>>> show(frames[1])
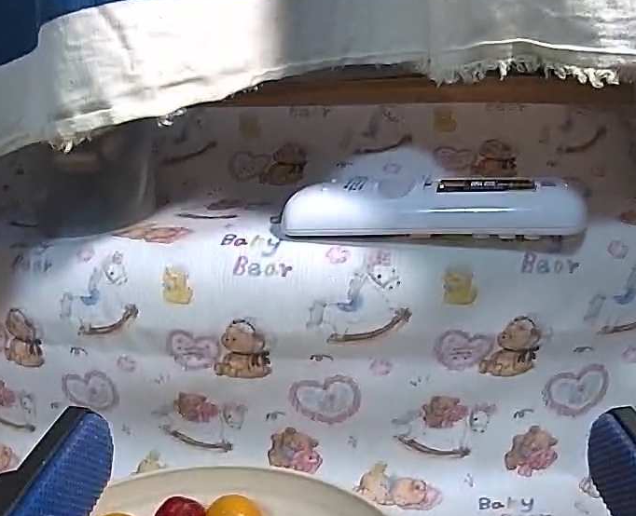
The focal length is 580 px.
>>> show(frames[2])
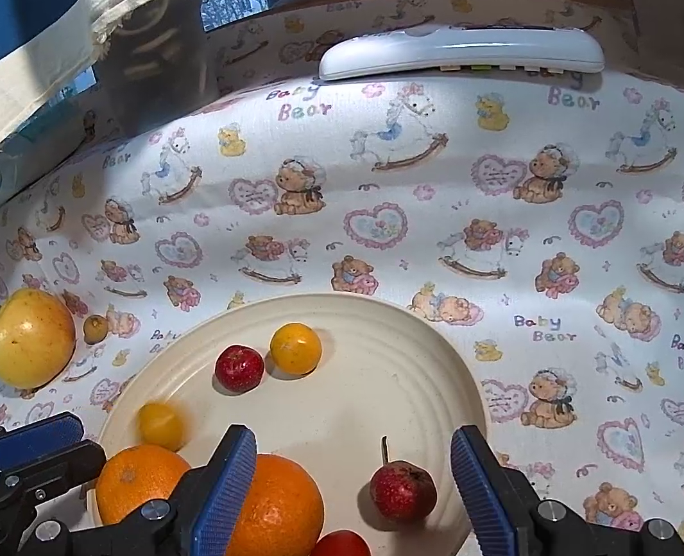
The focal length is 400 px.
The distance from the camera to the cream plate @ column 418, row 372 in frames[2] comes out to 19 centimeters.
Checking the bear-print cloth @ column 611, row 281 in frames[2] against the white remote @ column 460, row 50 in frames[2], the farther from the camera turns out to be the bear-print cloth.
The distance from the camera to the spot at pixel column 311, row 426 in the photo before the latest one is 30 centimeters.
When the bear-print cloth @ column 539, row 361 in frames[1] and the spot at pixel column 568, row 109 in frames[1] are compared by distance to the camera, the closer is the bear-print cloth @ column 539, row 361 in frames[1].
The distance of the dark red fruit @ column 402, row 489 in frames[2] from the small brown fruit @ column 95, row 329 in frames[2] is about 29 centimeters.
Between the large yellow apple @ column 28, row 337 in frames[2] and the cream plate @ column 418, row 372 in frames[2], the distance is 29 centimeters.
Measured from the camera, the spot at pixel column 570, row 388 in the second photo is 17 centimeters away.
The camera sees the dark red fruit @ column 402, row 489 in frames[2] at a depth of 13 centimeters.
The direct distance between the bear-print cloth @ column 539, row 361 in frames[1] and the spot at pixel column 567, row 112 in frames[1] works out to 18 centimeters.
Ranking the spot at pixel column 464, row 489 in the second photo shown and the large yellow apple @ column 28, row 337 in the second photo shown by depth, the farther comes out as the large yellow apple @ column 28, row 337 in the second photo shown.
